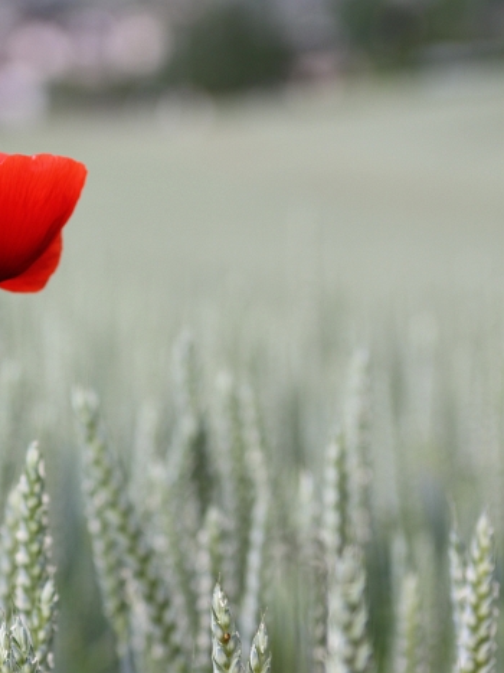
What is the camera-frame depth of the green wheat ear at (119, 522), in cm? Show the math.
Edge pixels: (77, 388), (157, 672)
True size across the line of sight ≈ 10.6 cm
Apparent size = √((157 − 77)² + (672 − 388)²) = 295 px
Focal length ≈ 4490 px
Distance = focal length × true size / apparent size = 4490 × 10.6 / 295 = 161.3 cm
